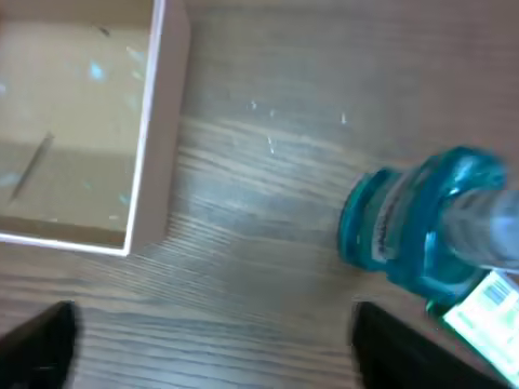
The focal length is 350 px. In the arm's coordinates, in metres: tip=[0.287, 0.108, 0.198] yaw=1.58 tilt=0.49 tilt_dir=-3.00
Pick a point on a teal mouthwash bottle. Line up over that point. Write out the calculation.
Teal mouthwash bottle: pixel (430, 231)
Spot straight below the gripper: (228, 248)
Gap right in the image ~ 0.094 m
Gap up in the image ~ 0.021 m
Image right, in the arm's axes = (cos(yaw), sin(yaw)) = (cos(1.58), sin(1.58)) = (-0.009, 1.000)
Image up, in the arm's axes = (-sin(yaw), cos(yaw)) = (-1.000, -0.009)
Move = gap right * image right + gap up * image up = 0.094 * (-0.009, 1.000) + 0.021 * (-1.000, -0.009) = (-0.022, 0.094) m
New position = tip + move = (0.287, 0.108) + (-0.022, 0.094) = (0.265, 0.202) m
Length of the move = sqrt((-0.022)**2 + 0.094**2) = 0.097 m
Lined up already (within 0.02 m)? 0.097 >= 0.02, so no
